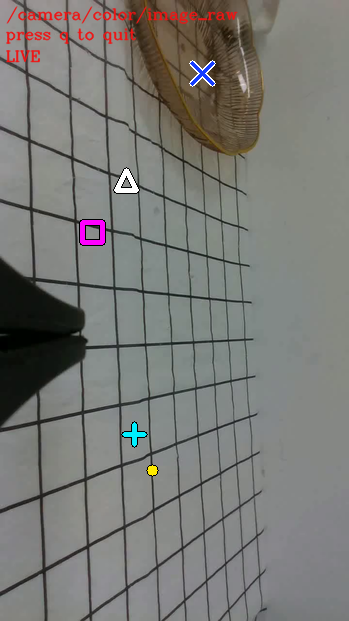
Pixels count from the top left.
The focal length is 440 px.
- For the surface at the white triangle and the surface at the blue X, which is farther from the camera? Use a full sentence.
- Comparing the surface at the blue X and the surface at the white triangle, the more distant object is the surface at the blue X.
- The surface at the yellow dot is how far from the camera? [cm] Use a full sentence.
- From the viewpoint of this photo, the surface at the yellow dot is 38.3 cm away.
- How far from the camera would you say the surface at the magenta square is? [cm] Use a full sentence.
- The surface at the magenta square is at a depth of 33.6 cm.
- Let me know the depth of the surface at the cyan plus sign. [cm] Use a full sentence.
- Along the camera's viewing axis, the surface at the cyan plus sign is 36.4 cm out.
